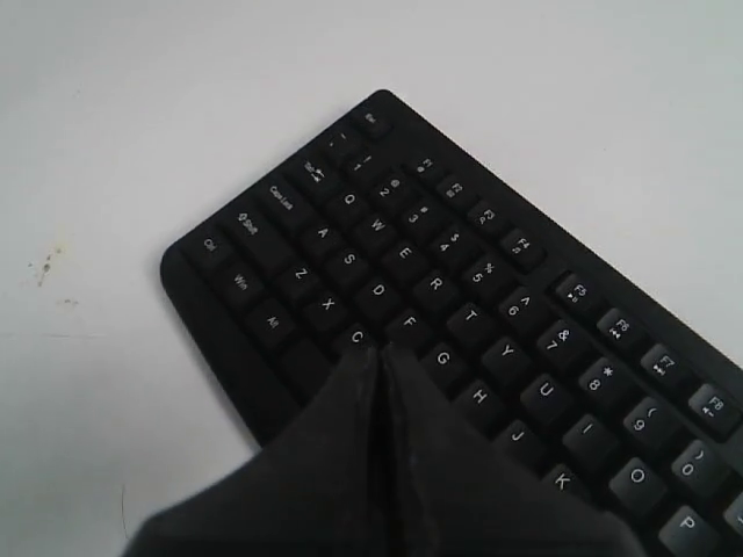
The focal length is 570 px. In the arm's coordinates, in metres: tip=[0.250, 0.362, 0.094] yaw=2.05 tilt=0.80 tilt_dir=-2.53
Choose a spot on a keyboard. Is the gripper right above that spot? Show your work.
Keyboard: at (380, 237)
Spot straight below the gripper: (404, 463)
Gap right in the picture ≈ -0.007 m
Gap up in the picture ≈ 0.088 m
Picture right, in the arm's axes = (cos(yaw), sin(yaw)) = (cos(2.05), sin(2.05)) = (-0.461, 0.887)
Picture up, in the arm's axes = (-sin(yaw), cos(yaw)) = (-0.887, -0.461)
Move = gap right · picture right + gap up · picture up = -0.007 · (-0.461, 0.887) + 0.088 · (-0.887, -0.461) = (-0.075, -0.047) m
New position = tip + move = (0.250, 0.362) + (-0.075, -0.047) = (0.175, 0.315) m
Length of the move = √((-0.075)² + (-0.047)²) = 0.089 m
Lined up (within 0.02 m)? 0.089 ≥ 0.02, so no
